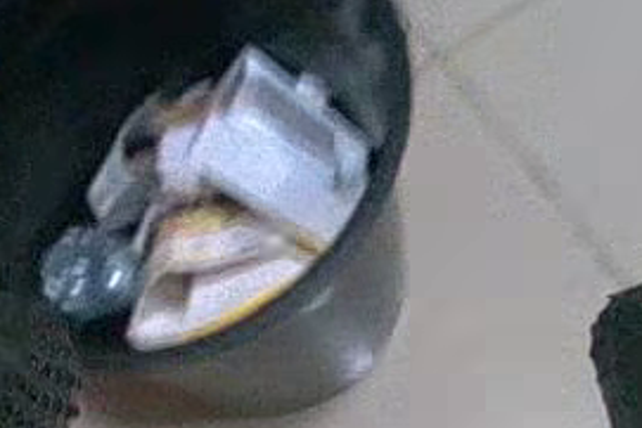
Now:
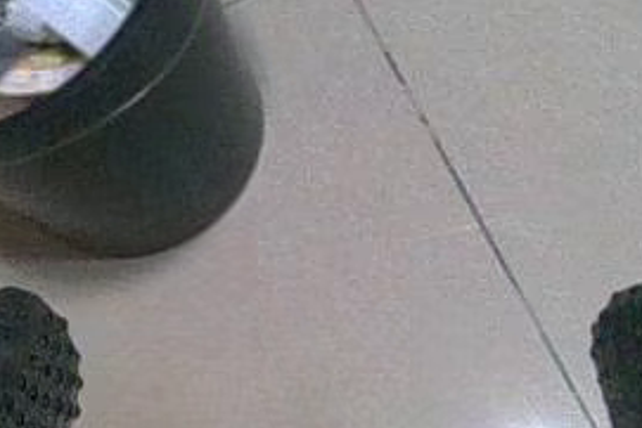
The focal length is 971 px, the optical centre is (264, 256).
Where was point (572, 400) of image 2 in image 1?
out of view
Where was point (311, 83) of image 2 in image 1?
[443, 204]
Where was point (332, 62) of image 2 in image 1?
[463, 179]
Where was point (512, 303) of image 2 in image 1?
out of view
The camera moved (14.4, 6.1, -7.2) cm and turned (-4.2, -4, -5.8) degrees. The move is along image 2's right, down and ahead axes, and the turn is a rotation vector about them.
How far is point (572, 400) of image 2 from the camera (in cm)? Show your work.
Match in image 1: out of view, so can't triangulate
Depth by eye ≈ 63.1 cm
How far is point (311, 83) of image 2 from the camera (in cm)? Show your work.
Match in image 1: (443, 204)
Lens distortion: small
With the camera's turn undone = (443, 204) rotated by (4.2, 4, 5.8) degrees = (523, 153)
Shift in x = 523 - 311 = 212 px
Pixels from centre = 523 - 264 = 259 px
Depth = (focal length * move right - pixels from centre * move ahead) / shift = (971 * 14.4 - 259 * (-7.2)) / 212 = (13982.4 - (-1864.8)) / 212 = 15847.2 / 212 = 74.8 cm
